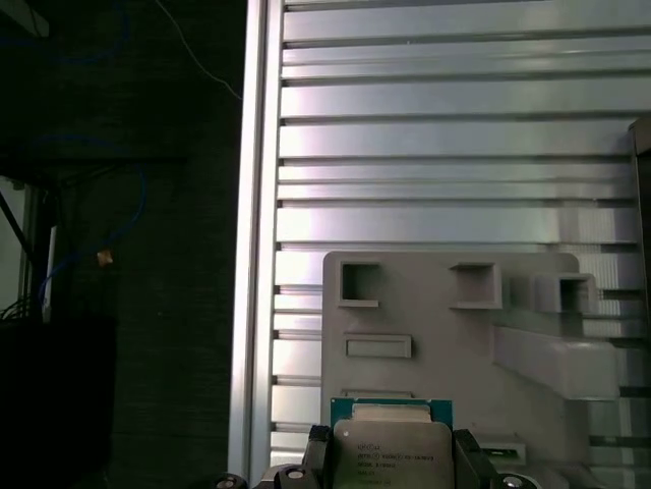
The 3D distance between the grey holder tray at (426, 314) and the cpu at (392, 444) comes to 8.6 inches.
Between the cpu at (392, 444) and the grey holder tray at (426, 314), the one closer to the camera is the cpu.
Depth-wise, point (201, 146) exceeds point (340, 204) by 37.9 inches.
For point (429, 130) versus point (149, 386), closer to the camera is point (429, 130).
The scene depth at point (426, 69) is 14.7 inches.
Seen from the camera, point (244, 424) lies at a depth of 13.8 inches.
